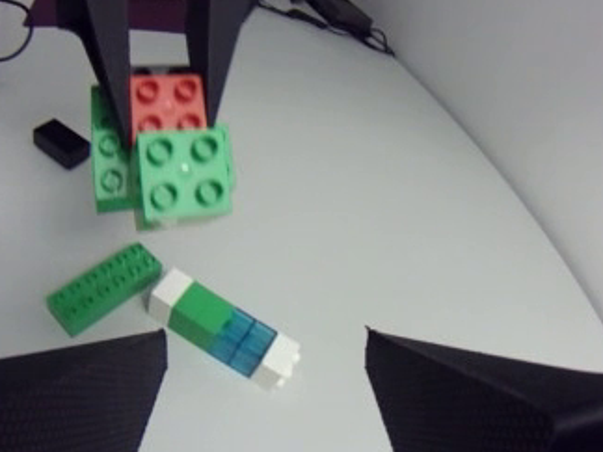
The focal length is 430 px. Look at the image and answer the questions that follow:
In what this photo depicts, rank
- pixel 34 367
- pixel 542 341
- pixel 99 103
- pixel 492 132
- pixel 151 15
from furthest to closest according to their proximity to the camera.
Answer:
pixel 492 132
pixel 151 15
pixel 542 341
pixel 99 103
pixel 34 367

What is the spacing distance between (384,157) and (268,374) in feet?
1.394

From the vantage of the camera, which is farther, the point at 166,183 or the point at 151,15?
the point at 151,15

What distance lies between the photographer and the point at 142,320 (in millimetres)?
309

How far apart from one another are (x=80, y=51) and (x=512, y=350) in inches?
28.78

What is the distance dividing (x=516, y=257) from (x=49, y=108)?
26.69 inches

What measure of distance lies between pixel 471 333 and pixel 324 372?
0.198 meters

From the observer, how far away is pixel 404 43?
1.039 metres

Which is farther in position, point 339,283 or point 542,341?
point 542,341

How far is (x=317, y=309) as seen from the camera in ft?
1.259

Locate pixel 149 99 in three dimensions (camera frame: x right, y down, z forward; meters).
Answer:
(-0.058, -0.050, 0.152)

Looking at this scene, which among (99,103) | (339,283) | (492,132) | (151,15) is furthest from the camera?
(492,132)

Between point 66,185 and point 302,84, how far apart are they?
18.19 inches

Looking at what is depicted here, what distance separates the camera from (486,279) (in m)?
0.518

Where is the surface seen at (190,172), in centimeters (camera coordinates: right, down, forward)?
(-3.7, -1.8, 14.0)

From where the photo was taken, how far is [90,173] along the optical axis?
0.390 m

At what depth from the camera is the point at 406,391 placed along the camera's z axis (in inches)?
3.34

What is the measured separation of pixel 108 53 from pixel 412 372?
0.149m

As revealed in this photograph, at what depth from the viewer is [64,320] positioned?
0.863ft

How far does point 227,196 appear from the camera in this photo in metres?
0.144

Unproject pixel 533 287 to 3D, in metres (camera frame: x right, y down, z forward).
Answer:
(0.343, 0.088, 0.554)

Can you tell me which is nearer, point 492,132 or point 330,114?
point 330,114

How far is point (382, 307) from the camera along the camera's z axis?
41.5 cm
